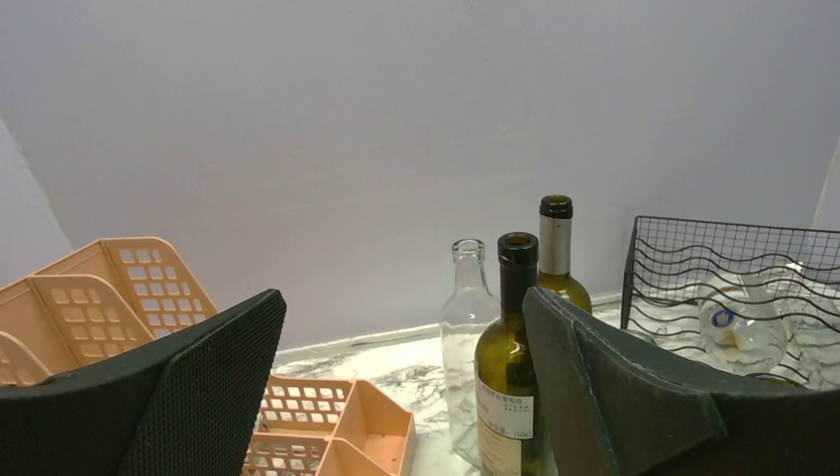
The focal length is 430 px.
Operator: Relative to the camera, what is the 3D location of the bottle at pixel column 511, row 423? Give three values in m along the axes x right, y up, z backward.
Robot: [0.070, -0.143, -0.339]
